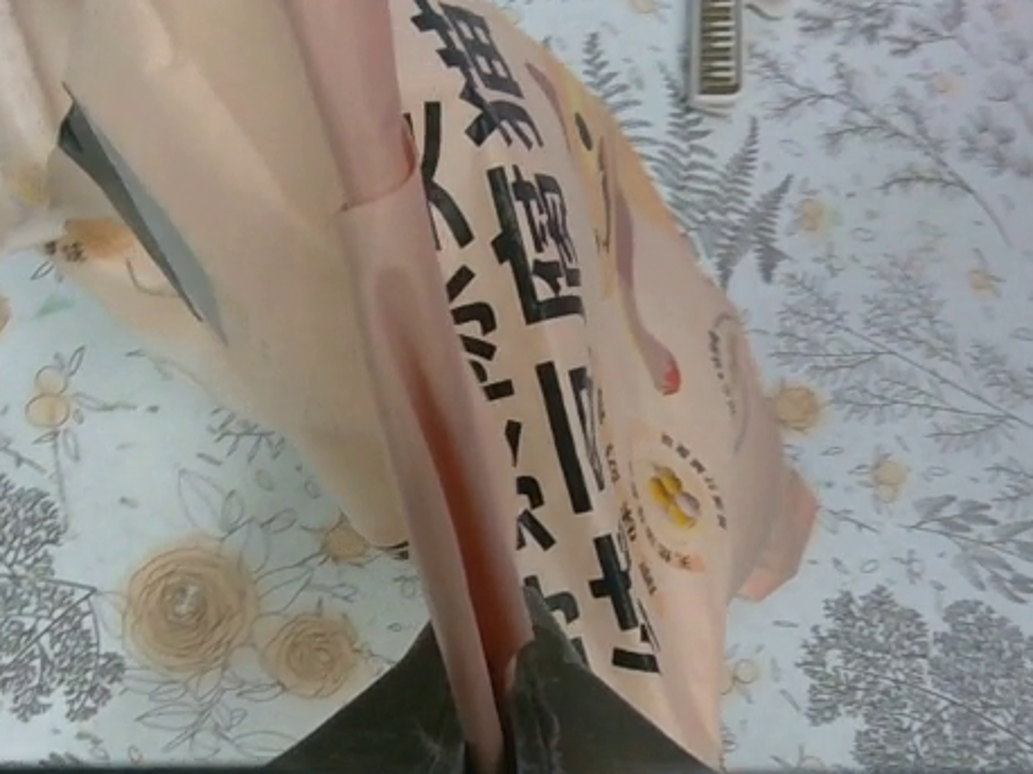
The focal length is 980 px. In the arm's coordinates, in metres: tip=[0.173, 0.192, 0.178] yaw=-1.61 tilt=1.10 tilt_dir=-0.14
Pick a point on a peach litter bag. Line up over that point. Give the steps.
Peach litter bag: at (481, 321)
Spot straight below the gripper: (393, 658)
Gap right in the picture ≈ -0.004 m
Gap up in the picture ≈ 0.045 m
Picture right, in the arm's axes = (cos(yaw), sin(yaw)) = (cos(-1.61), sin(-1.61)) = (-0.039, -0.999)
Picture up, in the arm's axes = (-sin(yaw), cos(yaw)) = (0.999, -0.039)
Move = gap right × picture right + gap up × picture up = -0.004 × (-0.039, -0.999) + 0.045 × (0.999, -0.039) = (0.045, 0.002) m
New position = tip + move = (0.173, 0.192) + (0.045, 0.002) = (0.218, 0.194) m
Length of the move = √(0.045² + 0.002²) = 0.045 m
Lined up before the move (within 0.02 m)? 0.045 ≥ 0.02, so no
